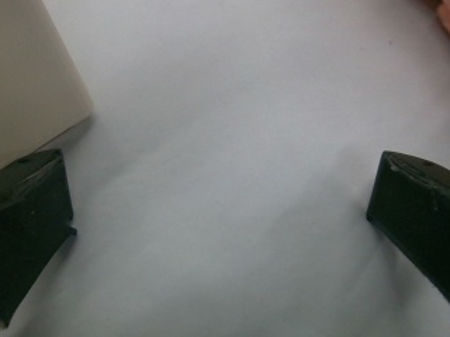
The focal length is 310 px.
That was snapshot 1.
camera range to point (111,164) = 10.1 centimeters
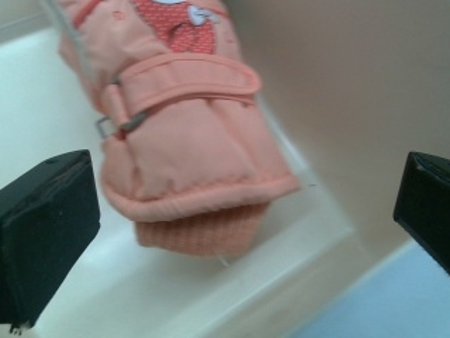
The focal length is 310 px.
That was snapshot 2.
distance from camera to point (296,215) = 21.3 centimeters
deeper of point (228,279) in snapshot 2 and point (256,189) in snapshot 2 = point (228,279) in snapshot 2
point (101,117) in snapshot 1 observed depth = 10.8 centimeters
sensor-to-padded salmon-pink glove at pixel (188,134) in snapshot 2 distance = 12.4 centimeters
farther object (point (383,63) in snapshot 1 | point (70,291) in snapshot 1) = point (383,63) in snapshot 1
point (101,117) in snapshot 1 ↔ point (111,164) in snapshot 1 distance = 2.0 centimeters
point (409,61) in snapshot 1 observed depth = 13.6 centimeters
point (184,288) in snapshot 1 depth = 8.9 centimeters
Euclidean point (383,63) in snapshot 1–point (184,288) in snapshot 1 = 12.0 centimeters
